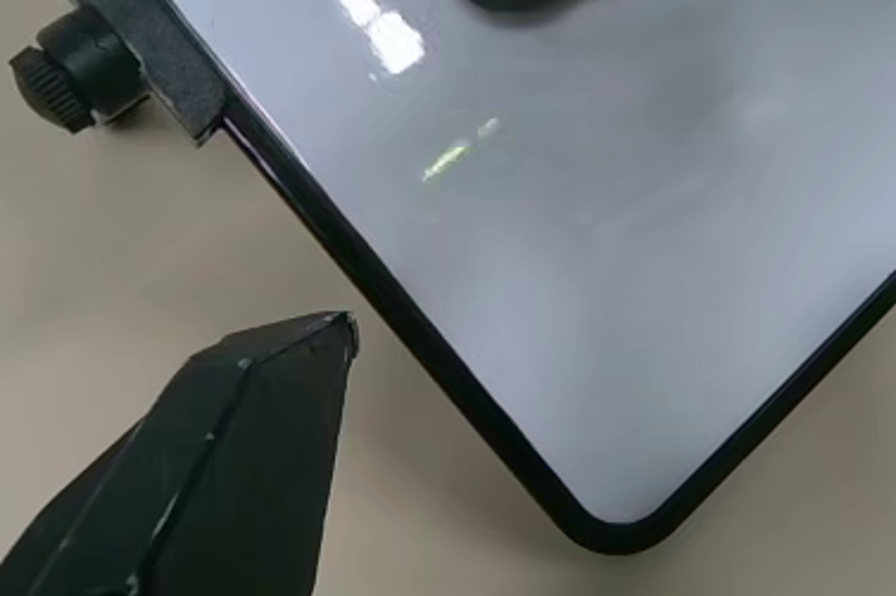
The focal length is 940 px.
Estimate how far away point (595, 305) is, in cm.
14.6
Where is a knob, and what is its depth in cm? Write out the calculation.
Position in the image: (72, 72)
Endpoints: (35, 108), (122, 43)
Size in the image = √((122 − 35)² + (108 − 43)²) = 109 px
True size ≈ 1.4 cm
Distance = focal length × true size / size in the image = 940 × 1.4 / 109 = 12.1 cm
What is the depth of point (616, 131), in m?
0.15
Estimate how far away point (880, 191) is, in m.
0.16
